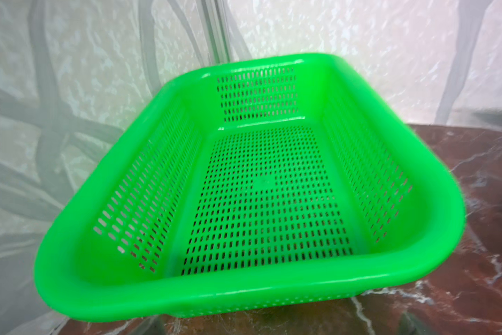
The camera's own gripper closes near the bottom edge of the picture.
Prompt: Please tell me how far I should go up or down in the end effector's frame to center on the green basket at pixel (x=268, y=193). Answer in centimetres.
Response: Move the gripper 4.6cm down.

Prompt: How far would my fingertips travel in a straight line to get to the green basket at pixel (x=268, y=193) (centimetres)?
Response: 20.8cm in a straight line.

